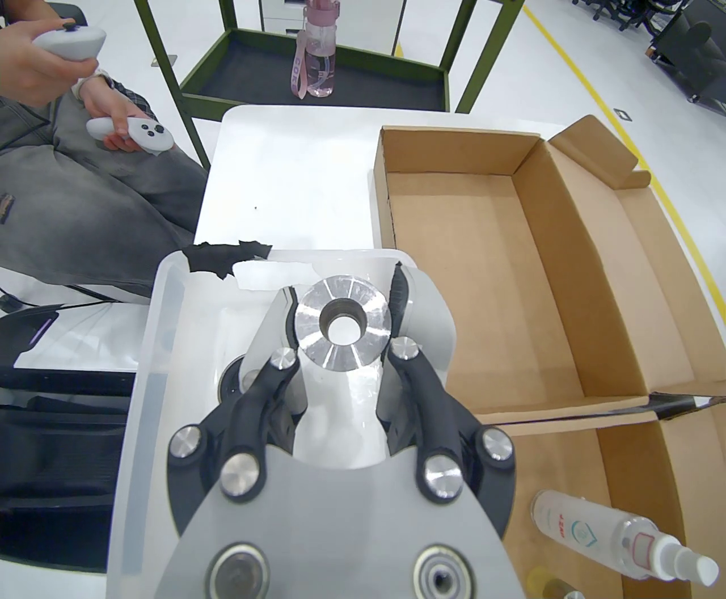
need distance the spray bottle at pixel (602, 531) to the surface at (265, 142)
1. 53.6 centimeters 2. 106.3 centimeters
1. 53.6 centimeters
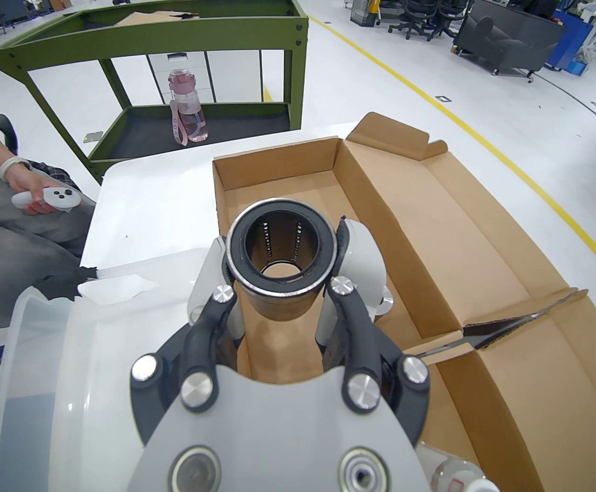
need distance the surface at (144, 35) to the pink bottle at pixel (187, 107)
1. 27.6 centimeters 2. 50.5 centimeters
1. 27.6 centimeters
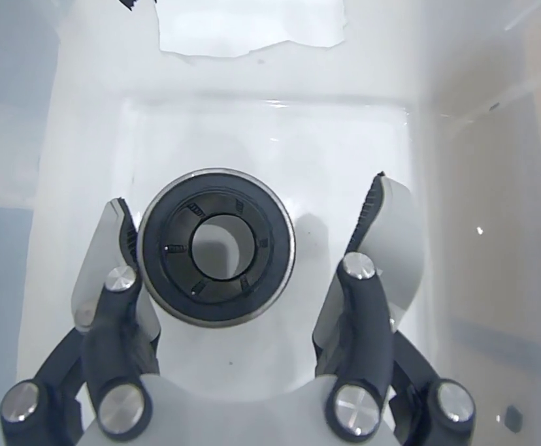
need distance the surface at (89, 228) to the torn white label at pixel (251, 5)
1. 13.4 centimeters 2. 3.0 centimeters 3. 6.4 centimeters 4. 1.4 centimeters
1. 13.4 centimeters
